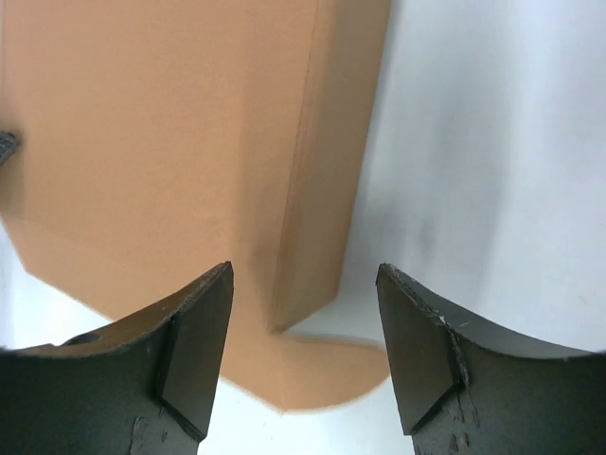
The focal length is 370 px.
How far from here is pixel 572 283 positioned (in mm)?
159

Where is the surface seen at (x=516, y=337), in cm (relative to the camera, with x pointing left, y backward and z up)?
(-4.3, -7.6, -2.2)

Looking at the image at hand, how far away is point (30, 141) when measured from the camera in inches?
9.63

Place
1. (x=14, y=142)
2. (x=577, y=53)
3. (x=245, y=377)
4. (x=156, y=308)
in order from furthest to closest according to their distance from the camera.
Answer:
(x=14, y=142) > (x=245, y=377) > (x=577, y=53) > (x=156, y=308)

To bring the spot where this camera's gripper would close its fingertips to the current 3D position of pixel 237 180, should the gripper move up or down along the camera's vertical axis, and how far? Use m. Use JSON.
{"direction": "up", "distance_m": 0.039}

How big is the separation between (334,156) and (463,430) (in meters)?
0.121

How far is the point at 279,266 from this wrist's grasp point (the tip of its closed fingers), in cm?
1.4

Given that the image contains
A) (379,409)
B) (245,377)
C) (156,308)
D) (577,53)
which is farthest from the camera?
(379,409)

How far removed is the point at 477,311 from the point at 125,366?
0.163 metres

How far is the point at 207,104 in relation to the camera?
0.168 metres

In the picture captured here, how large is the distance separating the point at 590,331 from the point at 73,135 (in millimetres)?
288

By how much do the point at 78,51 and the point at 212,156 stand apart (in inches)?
4.59

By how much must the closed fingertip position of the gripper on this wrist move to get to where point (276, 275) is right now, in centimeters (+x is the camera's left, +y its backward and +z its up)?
(1.2, -1.0, -0.3)

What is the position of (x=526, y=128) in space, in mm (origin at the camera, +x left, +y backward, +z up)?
(-97, -162, 45)

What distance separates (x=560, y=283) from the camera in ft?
0.529

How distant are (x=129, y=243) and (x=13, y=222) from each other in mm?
136

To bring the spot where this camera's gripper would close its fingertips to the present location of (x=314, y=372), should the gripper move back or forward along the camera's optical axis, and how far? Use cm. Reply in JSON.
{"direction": "forward", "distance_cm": 3.6}

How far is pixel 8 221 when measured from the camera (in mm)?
279

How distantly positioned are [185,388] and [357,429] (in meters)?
0.159

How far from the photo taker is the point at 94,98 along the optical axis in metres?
0.206

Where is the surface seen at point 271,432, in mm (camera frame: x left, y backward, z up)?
(24, -249, -137)

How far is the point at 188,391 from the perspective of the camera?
0.096 m

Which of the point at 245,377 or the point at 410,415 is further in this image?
the point at 245,377

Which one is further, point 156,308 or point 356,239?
point 356,239

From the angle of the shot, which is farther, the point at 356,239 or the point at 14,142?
the point at 14,142

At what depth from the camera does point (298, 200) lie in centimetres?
15.1

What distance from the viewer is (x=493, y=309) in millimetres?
175
